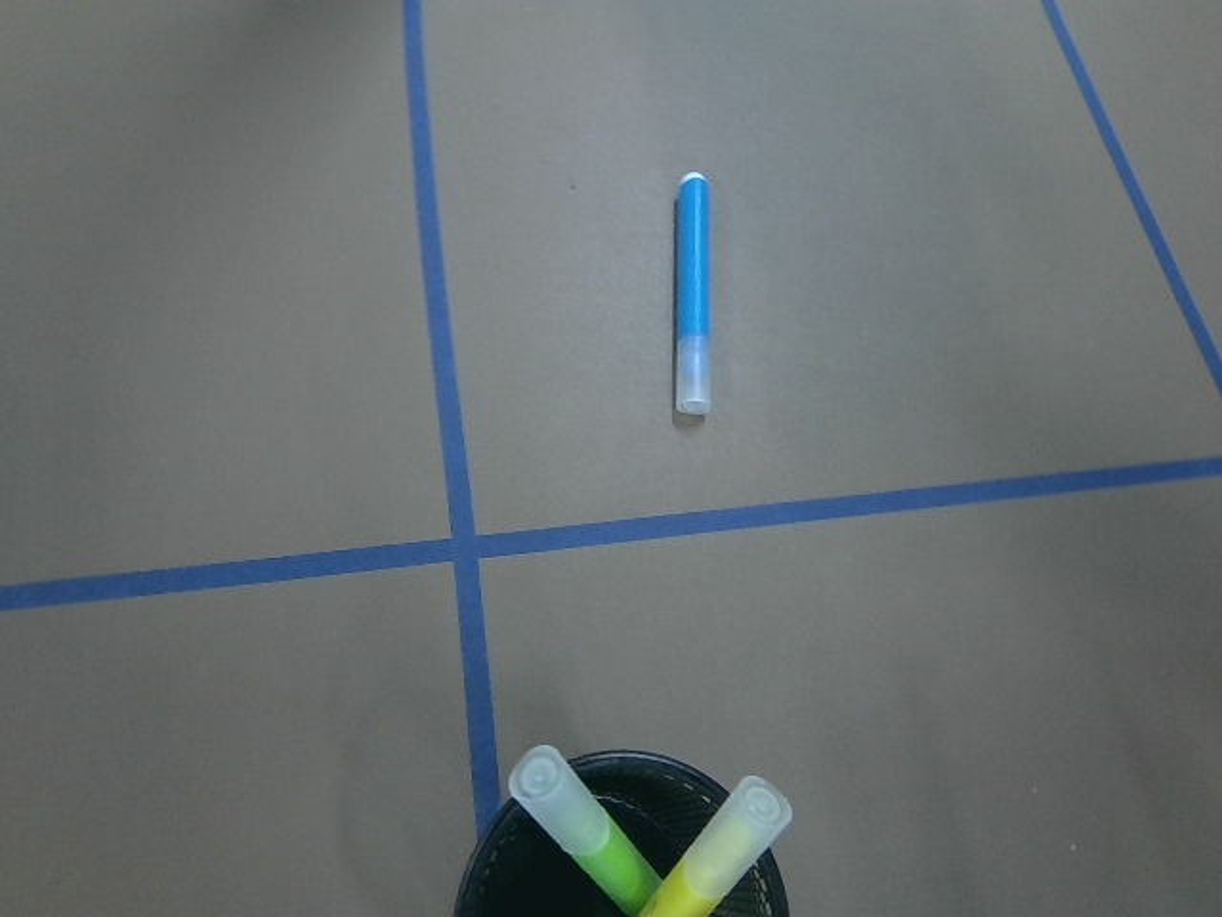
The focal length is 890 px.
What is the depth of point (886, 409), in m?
0.424
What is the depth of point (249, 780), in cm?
32.2
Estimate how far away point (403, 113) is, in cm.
45.7
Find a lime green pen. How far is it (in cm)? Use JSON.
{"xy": [545, 784], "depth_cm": 22.7}
